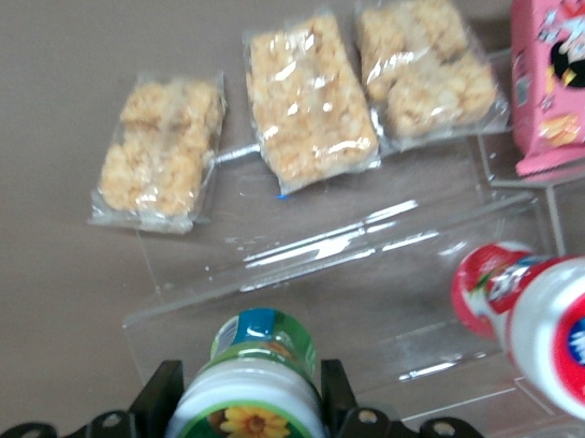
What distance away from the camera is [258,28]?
30.0 cm

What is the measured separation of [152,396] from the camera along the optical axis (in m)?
0.118

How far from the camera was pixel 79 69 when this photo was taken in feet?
0.989

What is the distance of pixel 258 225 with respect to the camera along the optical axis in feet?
1.000

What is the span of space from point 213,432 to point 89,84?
0.898ft

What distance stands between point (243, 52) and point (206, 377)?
0.789 feet

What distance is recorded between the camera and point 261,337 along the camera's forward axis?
17.0 cm

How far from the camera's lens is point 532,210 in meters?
0.299

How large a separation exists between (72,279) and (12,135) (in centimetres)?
11.7

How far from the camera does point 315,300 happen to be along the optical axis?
30.7 centimetres

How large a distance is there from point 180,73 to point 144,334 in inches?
7.74

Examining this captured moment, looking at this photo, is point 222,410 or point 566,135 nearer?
point 222,410

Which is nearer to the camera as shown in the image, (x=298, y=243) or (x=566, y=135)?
(x=566, y=135)

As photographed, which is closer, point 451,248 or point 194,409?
point 194,409

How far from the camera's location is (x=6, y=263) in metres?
0.308

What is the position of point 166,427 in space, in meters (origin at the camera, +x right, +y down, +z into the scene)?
(-0.038, 0.064, 0.122)

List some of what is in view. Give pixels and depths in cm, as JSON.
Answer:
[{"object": "green gum", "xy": [246, 404], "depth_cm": 12.2}]

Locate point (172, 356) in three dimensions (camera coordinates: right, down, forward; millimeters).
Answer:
(-92, 106, 310)
